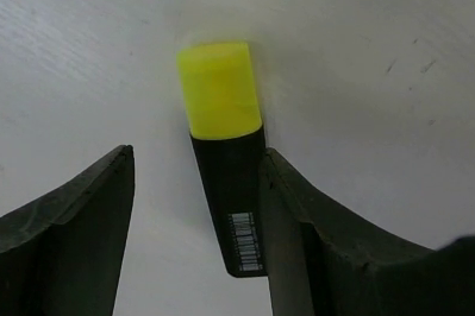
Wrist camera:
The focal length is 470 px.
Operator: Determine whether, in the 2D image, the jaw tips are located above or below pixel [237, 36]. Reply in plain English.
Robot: The jaw tips appear below pixel [237, 36] in the 2D image.
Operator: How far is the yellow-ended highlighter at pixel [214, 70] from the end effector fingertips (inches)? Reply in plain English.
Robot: The distance separating the yellow-ended highlighter from the fingertips is 1.3 inches.
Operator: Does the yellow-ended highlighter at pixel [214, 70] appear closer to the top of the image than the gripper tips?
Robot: Yes.
